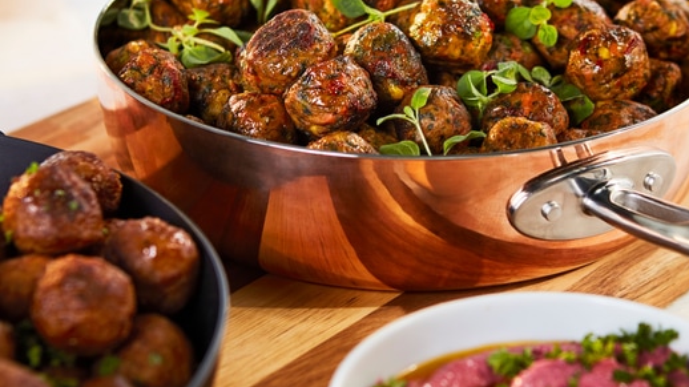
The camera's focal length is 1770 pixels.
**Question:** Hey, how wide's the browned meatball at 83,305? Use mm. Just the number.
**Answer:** 30

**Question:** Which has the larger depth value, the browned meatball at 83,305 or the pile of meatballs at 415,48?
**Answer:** pile of meatballs

